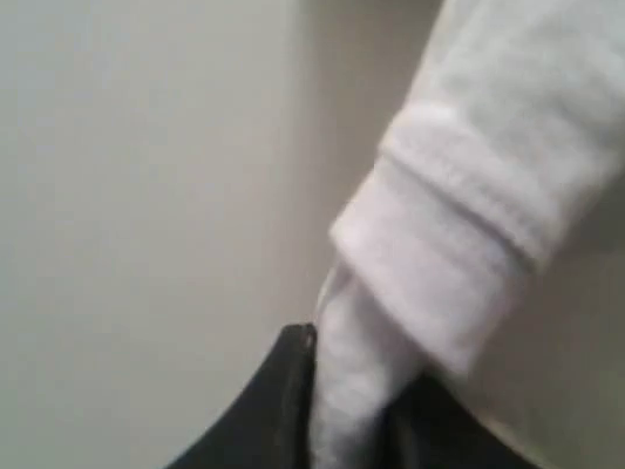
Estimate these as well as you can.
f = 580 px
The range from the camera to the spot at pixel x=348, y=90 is 0.46 m.
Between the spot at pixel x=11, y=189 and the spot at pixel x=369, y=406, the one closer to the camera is the spot at pixel x=369, y=406.
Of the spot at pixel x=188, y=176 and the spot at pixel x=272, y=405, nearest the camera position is the spot at pixel x=272, y=405.
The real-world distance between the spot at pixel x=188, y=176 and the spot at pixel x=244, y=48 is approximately 0.11 m.
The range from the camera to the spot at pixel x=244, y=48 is 0.44 m.
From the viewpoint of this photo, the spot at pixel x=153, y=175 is 0.44 m away.
